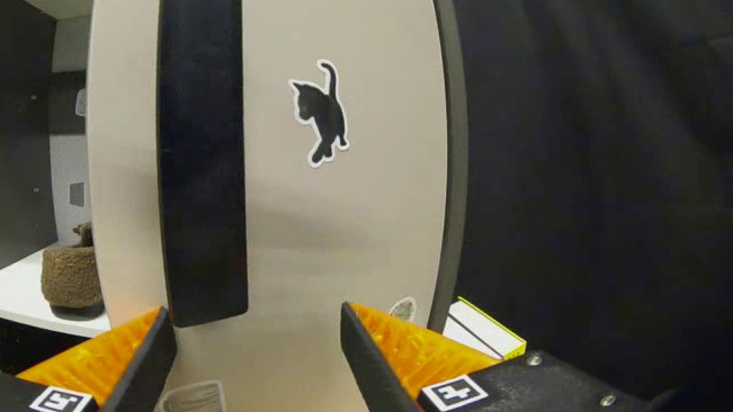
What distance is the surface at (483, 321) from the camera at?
About 43.4cm.
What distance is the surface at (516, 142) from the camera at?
About 77.9cm.
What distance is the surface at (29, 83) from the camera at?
About 31.0cm.
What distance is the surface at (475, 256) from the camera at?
About 78.5cm.
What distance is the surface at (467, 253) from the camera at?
About 77.6cm.
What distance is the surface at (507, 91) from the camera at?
About 75.6cm.
